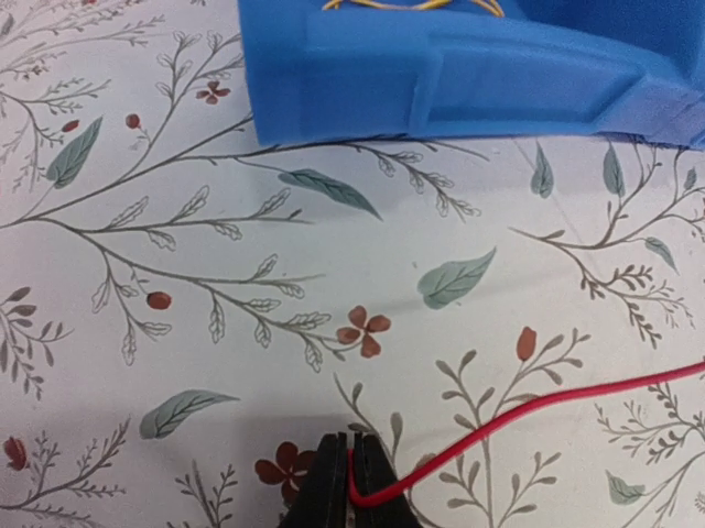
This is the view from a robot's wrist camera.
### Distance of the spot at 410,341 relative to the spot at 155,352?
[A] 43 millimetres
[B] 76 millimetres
[B] 76 millimetres

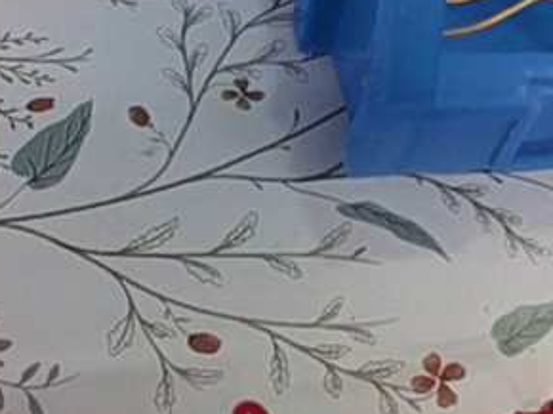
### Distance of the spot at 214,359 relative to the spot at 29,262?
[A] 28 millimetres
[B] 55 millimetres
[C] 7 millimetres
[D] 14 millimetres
[B] 55 millimetres

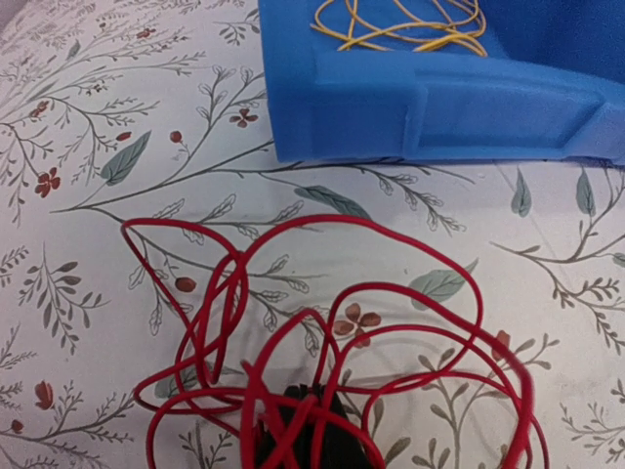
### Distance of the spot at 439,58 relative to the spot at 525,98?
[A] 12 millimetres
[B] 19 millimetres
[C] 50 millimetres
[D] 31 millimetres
[D] 31 millimetres

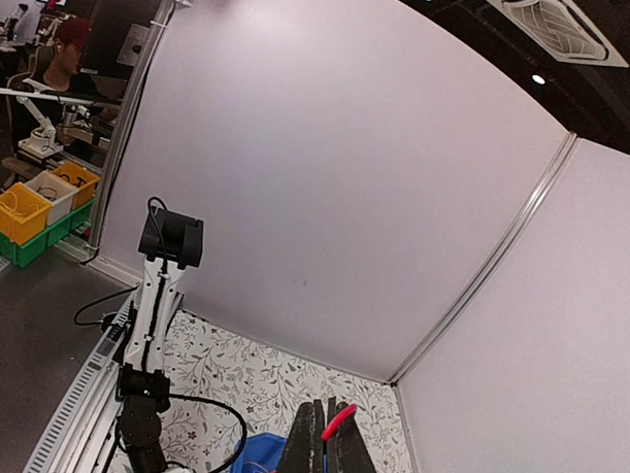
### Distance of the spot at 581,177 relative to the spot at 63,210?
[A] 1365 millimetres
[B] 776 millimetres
[A] 1365 millimetres

